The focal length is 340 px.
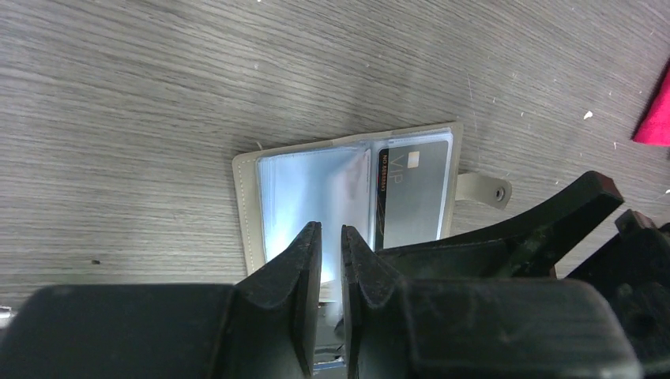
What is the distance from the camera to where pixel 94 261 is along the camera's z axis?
0.588 feet

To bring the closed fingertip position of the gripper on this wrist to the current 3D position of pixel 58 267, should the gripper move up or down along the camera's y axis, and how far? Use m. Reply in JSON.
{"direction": "down", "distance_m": 0.021}

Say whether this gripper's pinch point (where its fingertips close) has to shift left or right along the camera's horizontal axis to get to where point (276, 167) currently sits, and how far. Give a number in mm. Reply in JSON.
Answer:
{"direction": "left", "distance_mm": 31}

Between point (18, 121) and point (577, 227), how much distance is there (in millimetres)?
247

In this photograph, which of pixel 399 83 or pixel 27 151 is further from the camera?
pixel 399 83

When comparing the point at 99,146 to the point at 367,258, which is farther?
the point at 99,146

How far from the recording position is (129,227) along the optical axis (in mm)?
180

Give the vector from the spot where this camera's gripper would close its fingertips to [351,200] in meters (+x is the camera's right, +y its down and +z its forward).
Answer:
(0.013, -0.012, 0.074)

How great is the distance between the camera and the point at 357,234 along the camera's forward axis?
131 mm

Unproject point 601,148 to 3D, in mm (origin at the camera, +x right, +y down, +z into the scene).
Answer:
(254, -41, 321)

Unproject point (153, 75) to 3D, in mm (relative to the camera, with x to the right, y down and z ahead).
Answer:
(-84, -54, 158)

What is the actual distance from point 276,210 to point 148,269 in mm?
80

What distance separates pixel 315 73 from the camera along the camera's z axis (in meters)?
0.188

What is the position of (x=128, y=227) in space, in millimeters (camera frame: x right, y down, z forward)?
(-109, 19, 179)

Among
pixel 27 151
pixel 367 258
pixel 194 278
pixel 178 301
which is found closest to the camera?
pixel 178 301

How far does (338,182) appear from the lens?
21.5cm

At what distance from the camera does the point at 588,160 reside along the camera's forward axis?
0.319m

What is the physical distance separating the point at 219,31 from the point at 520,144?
0.777ft

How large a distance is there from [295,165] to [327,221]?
4.5cm

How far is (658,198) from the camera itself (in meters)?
0.403

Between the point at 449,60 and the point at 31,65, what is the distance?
216mm

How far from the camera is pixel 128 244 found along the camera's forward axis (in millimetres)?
183

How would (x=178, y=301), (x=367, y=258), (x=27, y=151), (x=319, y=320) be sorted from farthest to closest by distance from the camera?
(x=319, y=320)
(x=27, y=151)
(x=367, y=258)
(x=178, y=301)

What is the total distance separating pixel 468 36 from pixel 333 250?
0.166 metres

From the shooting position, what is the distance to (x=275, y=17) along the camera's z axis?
169mm

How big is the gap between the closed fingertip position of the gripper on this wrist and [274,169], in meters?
0.066

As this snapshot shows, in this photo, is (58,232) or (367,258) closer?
(367,258)
